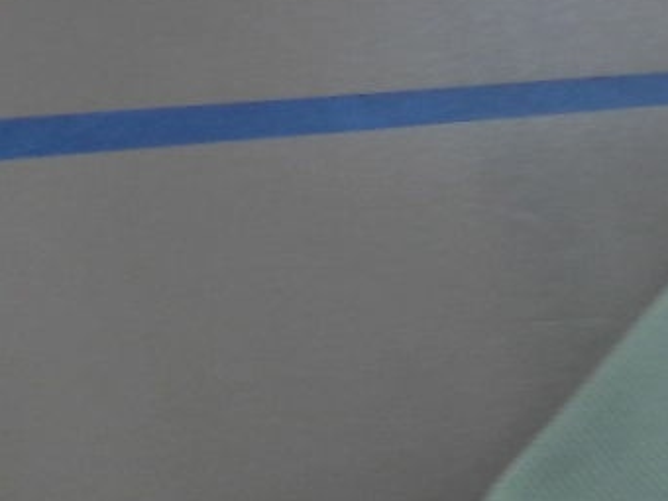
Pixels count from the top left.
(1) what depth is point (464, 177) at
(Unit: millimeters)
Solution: 223 millimeters
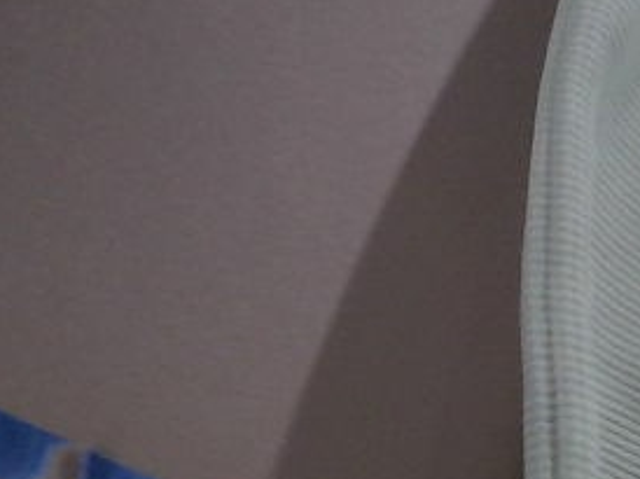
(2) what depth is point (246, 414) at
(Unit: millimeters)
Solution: 183 millimeters
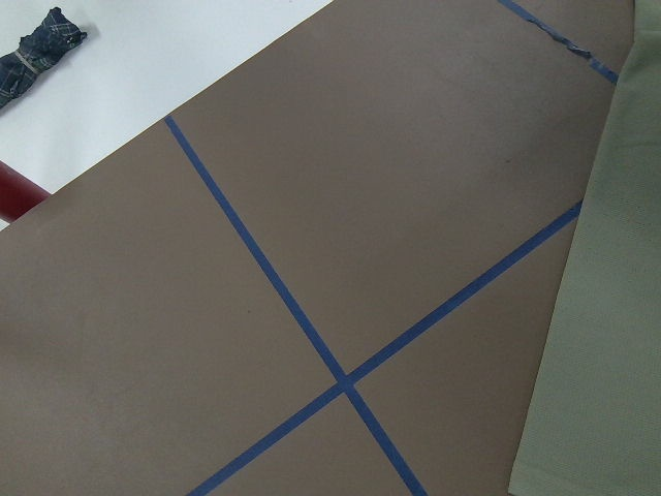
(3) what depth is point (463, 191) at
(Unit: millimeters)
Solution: 482 millimeters
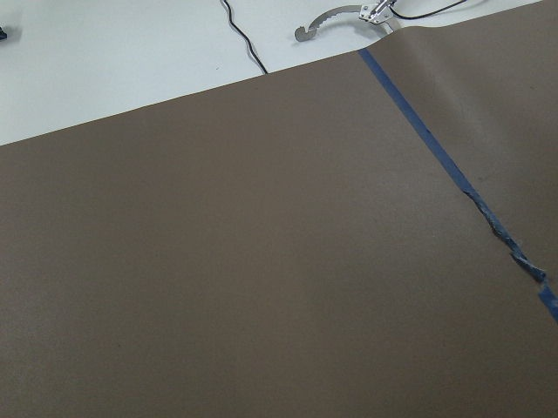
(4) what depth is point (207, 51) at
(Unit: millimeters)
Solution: 610 millimeters
